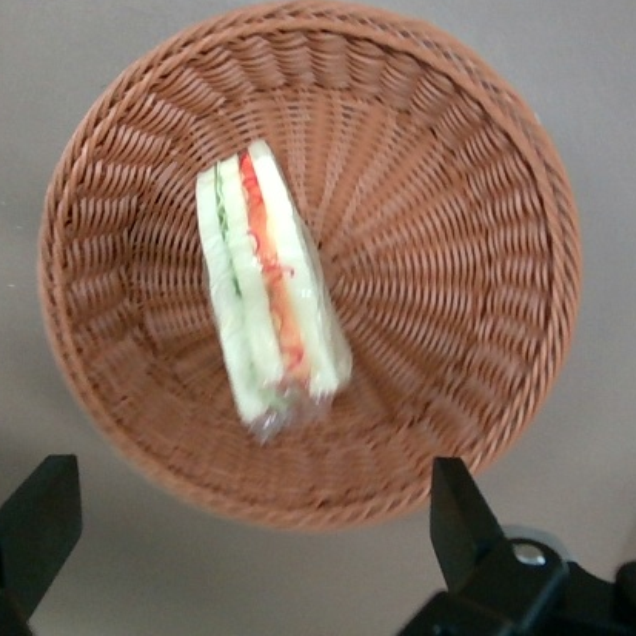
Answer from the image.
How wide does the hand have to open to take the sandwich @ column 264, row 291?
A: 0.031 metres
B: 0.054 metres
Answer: B
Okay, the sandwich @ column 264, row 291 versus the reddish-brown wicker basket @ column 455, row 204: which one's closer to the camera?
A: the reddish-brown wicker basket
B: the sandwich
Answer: B
